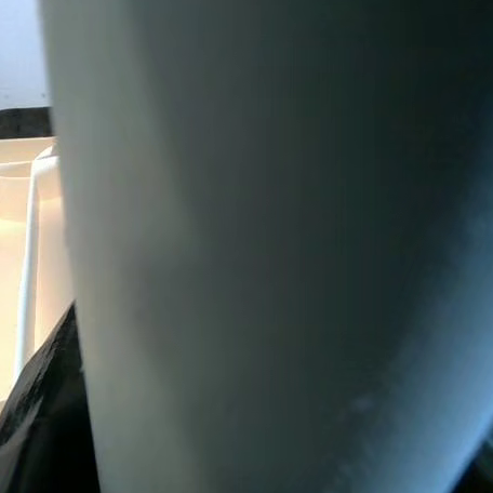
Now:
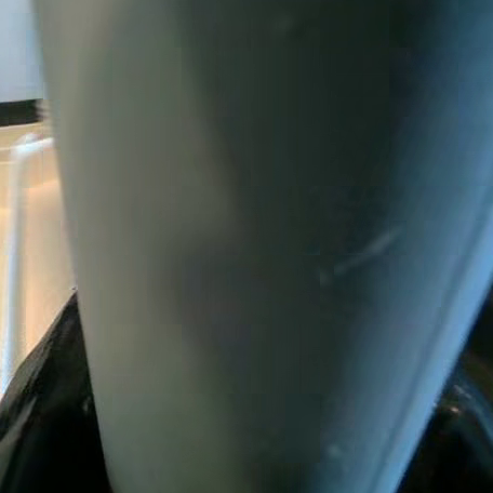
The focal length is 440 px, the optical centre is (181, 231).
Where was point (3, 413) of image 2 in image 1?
on the gripper
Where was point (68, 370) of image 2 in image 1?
on the gripper
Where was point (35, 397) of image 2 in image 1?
on the gripper
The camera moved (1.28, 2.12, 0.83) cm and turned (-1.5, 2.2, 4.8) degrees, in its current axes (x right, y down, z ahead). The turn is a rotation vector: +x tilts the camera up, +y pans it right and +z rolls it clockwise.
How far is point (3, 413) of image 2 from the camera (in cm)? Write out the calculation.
Same point in image 1: it moves with the camera, so can't triangulate
Estimated depth ≈ 5.8 cm
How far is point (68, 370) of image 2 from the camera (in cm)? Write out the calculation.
Same point in image 1: it moves with the camera, so can't triangulate
Estimated depth ≈ 6.2 cm
